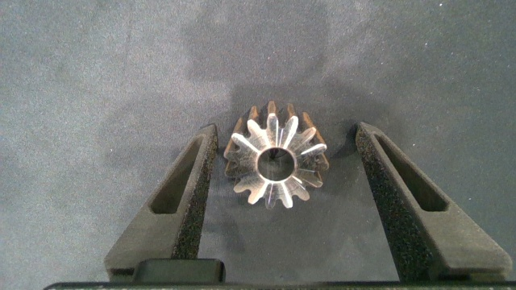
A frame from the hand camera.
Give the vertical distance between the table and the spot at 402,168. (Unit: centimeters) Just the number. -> 3.2
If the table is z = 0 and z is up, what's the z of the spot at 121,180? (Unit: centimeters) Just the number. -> 0.0
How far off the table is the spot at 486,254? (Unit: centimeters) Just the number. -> 6.8
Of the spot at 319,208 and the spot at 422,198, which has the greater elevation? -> spot at 422,198
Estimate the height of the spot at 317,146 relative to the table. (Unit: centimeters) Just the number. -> 2.0
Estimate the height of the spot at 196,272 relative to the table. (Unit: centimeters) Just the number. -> 7.5
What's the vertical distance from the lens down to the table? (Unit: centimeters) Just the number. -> 11.9
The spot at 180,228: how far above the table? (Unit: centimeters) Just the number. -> 6.1
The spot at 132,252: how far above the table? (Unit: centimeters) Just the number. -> 6.9
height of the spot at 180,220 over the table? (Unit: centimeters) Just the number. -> 5.8
